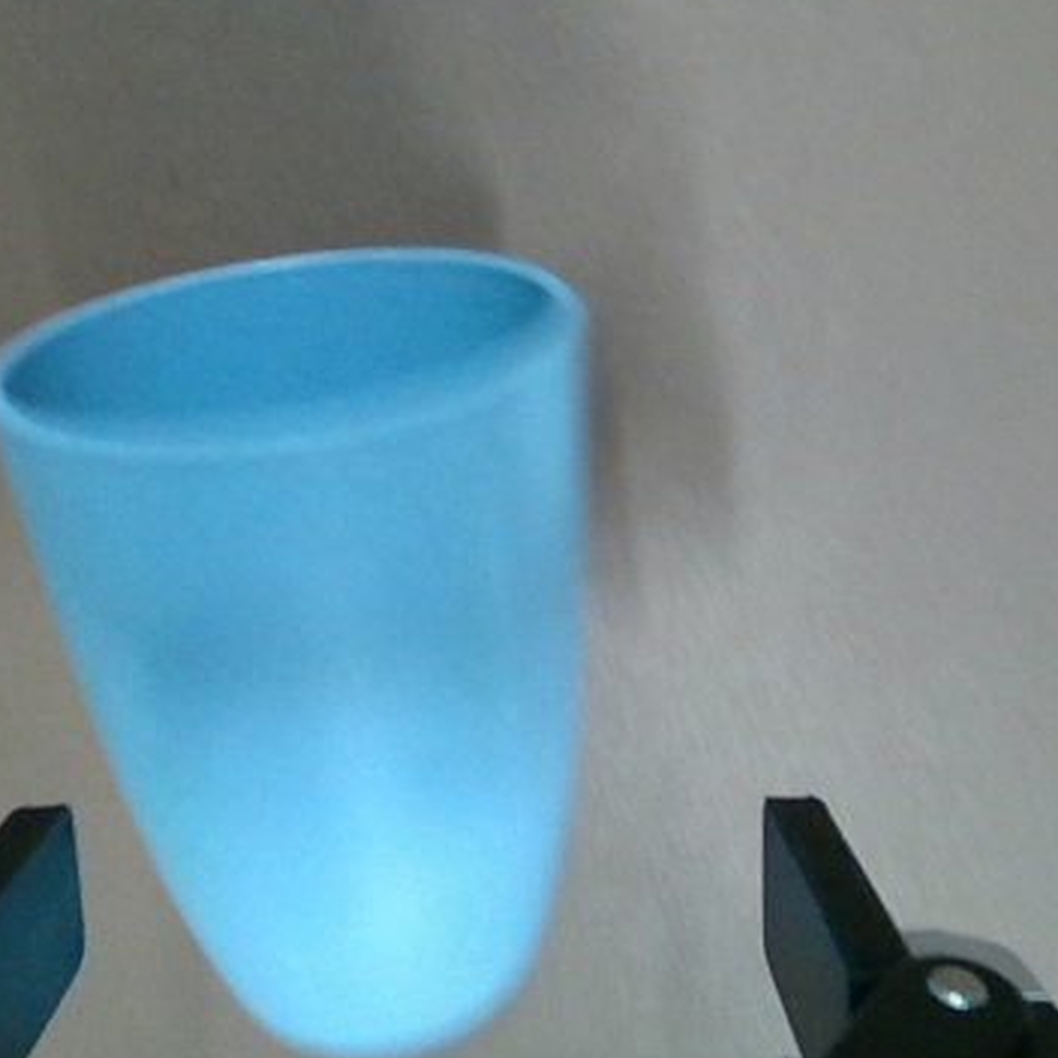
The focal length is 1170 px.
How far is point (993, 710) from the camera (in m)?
0.218
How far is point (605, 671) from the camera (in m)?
0.213
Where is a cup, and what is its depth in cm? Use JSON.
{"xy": [296, 470], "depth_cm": 12.7}
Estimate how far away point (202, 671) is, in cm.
13.6
